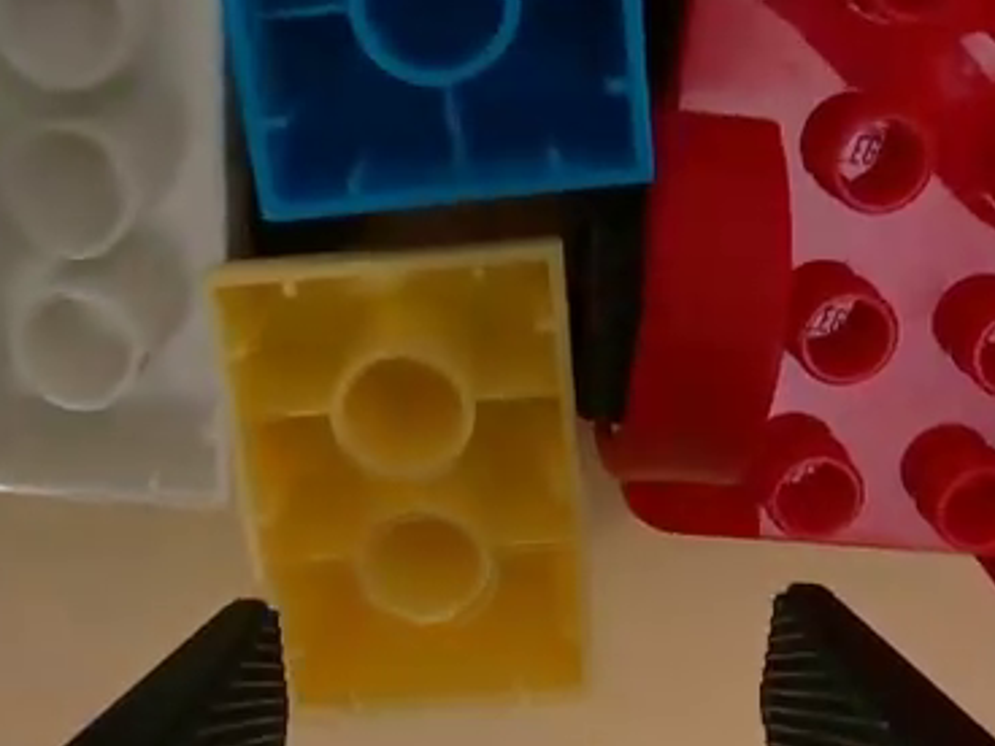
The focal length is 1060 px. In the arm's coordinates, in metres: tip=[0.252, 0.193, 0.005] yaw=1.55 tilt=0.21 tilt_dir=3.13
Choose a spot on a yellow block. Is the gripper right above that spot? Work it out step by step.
Yellow block: at (425, 482)
Spot straight below the gripper: (528, 607)
Error right in the image: about -0.009 m
Error up in the image: about 0.014 m
Image right, in the arm's axes = (cos(yaw), sin(yaw)) = (cos(1.55), sin(1.55)) = (0.021, 1.000)
Image up, in the arm's axes = (-sin(yaw), cos(yaw)) = (-1.000, 0.021)
Move = error right * image right + error up * image up = -0.009 * (0.021, 1.000) + 0.014 * (-1.000, 0.021) = (-0.014, -0.009) m
Target = tip + move = (0.252, 0.193) + (-0.014, -0.009) = (0.238, 0.184) m
Length of the move = sqrt((-0.014)^2 + (-0.009)^2) = 0.017 m
Lined up (within 0.02 m)? 0.017 < 0.02, so yes
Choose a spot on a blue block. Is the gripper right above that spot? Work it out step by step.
Blue block: at (569, 139)
Spot straight below the gripper: (528, 607)
Error right in the image: about 0.004 m
Error up in the image: about 0.046 m
Image right, in the arm's axes = (cos(yaw), sin(yaw)) = (cos(1.55), sin(1.55)) = (0.021, 1.000)
Image up, in the arm's axes = (-sin(yaw), cos(yaw)) = (-1.000, 0.021)
Move = error right * image right + error up * image up = 0.004 * (0.021, 1.000) + 0.046 * (-1.000, 0.021) = (-0.046, 0.005) m
Target = tip + move = (0.252, 0.193) + (-0.046, 0.005) = (0.206, 0.198) m
Length of the move = sqrt((-0.046)^2 + 0.005^2) = 0.046 m
Lined up (within 0.02 m)? 0.046 >= 0.02, so no
